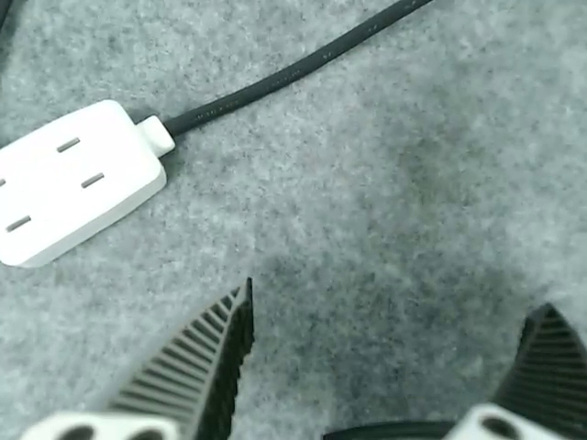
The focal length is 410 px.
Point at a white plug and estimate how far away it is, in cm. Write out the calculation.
Location: (76, 174)
Opposite edges: (46, 124), (102, 230)
Span in the image = sqrt((102 - 46)^2 + (230 - 124)^2) = 120 px
True span ≈ 3.3 cm
Distance = focal length * true span / span in the image = 410 * 3.3 / 120 = 11.3 cm
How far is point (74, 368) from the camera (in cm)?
13.0
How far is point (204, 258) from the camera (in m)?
0.137
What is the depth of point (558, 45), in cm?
15.7
